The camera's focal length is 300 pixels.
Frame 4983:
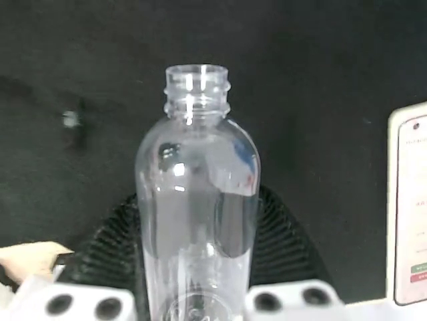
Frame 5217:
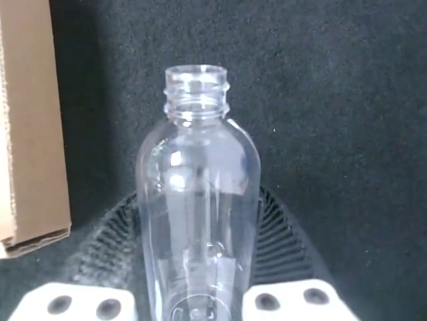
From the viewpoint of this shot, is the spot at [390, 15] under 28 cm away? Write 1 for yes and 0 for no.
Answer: 1
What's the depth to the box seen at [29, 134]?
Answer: 13.9 cm.
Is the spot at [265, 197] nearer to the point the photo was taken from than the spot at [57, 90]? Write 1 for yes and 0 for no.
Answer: 1
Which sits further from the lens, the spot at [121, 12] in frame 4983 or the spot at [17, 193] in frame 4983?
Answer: The spot at [17, 193] in frame 4983.
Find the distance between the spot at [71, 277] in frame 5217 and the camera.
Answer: 9.5 cm.
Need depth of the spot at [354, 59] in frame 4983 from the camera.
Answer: 17.4 cm.
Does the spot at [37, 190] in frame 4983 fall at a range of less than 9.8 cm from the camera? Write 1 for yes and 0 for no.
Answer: 0
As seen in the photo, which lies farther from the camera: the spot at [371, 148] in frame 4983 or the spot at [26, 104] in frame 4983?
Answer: The spot at [371, 148] in frame 4983.
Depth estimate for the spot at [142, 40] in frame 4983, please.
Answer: 16.2 cm.
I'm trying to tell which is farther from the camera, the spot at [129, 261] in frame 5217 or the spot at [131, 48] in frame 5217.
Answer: The spot at [131, 48] in frame 5217.
